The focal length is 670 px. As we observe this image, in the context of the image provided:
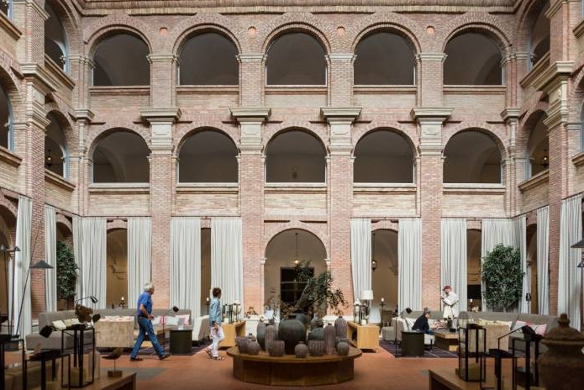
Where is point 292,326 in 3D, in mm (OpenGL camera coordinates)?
(14, -2200, -11204)

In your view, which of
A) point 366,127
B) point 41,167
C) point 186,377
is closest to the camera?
point 186,377

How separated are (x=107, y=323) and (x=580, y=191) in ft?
38.5

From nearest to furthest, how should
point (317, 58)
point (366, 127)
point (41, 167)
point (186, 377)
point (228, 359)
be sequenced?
point (186, 377) < point (228, 359) < point (41, 167) < point (366, 127) < point (317, 58)

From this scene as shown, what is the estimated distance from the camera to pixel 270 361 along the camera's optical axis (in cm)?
1081

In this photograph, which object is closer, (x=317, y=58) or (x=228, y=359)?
(x=228, y=359)

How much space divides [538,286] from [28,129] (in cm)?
1432

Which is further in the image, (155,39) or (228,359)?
(155,39)

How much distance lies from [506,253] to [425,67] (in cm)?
633

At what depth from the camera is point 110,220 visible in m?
21.5

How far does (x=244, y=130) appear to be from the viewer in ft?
69.4

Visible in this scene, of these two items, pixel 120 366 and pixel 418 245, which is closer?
pixel 120 366

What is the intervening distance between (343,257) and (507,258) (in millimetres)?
5015

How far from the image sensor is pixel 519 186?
20727mm

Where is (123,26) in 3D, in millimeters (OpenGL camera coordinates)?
(-5478, 5465, -21700)

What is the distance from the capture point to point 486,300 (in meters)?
20.8

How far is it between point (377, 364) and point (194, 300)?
8.75 meters

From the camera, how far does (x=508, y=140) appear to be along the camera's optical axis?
2110cm

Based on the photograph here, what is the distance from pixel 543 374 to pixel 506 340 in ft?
8.04

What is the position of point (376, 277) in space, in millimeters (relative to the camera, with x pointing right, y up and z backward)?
(3542, -3454, -27924)

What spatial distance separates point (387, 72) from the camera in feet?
85.8

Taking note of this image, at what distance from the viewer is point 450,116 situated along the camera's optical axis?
2119cm

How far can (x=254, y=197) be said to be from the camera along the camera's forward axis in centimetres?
2104
